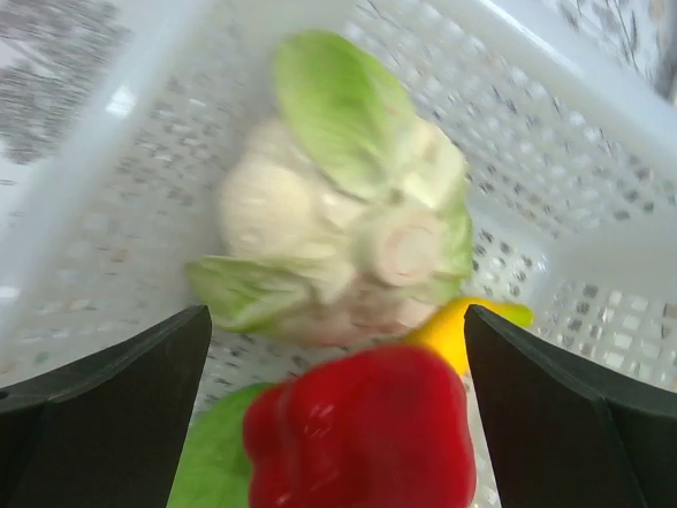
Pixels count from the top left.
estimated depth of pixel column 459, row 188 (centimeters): 18
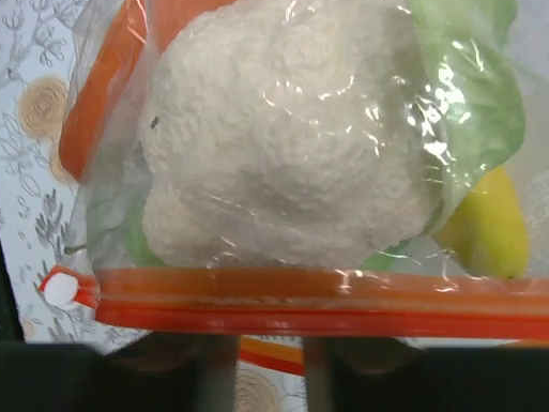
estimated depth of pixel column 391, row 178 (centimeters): 10
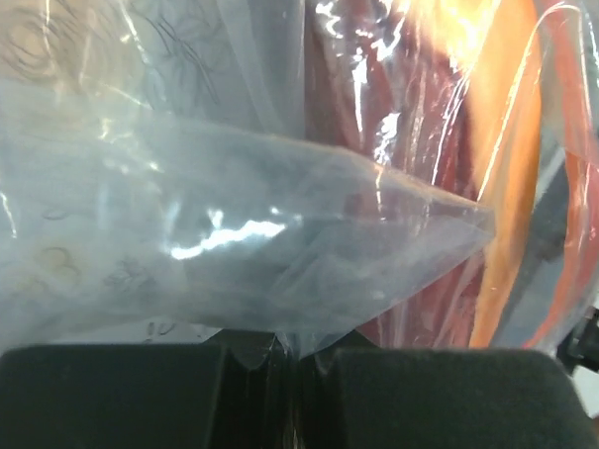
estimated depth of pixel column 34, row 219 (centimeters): 8
